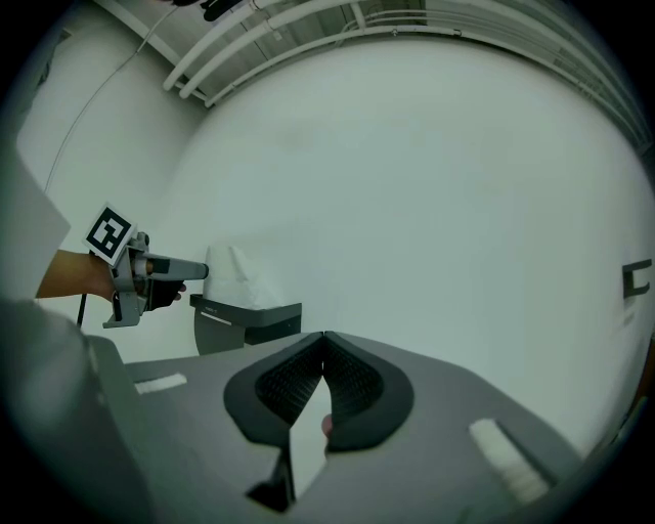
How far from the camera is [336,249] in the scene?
0.864 feet

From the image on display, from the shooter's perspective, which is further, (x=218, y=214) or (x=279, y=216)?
(x=218, y=214)

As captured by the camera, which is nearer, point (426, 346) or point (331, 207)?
point (426, 346)

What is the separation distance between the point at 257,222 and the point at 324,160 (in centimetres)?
20.4

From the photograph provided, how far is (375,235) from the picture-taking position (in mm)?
247

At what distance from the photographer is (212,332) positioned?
194 mm

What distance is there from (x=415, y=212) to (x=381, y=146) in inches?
6.37

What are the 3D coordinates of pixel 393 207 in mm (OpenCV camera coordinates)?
(114, -88, 244)

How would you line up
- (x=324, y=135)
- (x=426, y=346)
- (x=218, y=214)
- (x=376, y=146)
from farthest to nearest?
(x=218, y=214)
(x=324, y=135)
(x=376, y=146)
(x=426, y=346)

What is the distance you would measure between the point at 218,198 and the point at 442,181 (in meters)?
0.574

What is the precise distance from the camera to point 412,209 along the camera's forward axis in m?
0.233

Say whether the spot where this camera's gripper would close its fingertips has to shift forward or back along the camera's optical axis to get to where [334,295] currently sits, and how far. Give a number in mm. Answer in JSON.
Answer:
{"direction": "forward", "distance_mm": 146}

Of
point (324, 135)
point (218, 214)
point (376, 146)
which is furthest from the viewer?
point (218, 214)

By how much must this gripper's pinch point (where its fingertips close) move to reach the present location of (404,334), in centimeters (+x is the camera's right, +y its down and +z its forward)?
(12.7, 6.3, 10.3)

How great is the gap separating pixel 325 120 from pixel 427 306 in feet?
1.594

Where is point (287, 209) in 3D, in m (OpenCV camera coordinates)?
(-0.083, -0.103, 0.308)

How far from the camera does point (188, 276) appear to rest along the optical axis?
0.174 metres

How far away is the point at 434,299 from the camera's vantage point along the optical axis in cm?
20.4

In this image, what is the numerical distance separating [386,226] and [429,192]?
0.101m

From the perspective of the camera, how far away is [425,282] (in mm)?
212

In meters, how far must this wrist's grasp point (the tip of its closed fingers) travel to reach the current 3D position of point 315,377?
0.033

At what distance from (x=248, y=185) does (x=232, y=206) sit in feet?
0.227

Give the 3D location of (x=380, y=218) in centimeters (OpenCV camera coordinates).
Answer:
(9.0, -6.8, 24.8)

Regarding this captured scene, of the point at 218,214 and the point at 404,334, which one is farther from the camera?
the point at 218,214

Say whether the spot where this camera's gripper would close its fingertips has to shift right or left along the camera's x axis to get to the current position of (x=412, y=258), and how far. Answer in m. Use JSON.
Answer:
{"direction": "right", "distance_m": 0.141}

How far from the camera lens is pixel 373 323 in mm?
227

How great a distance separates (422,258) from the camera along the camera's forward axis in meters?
0.219
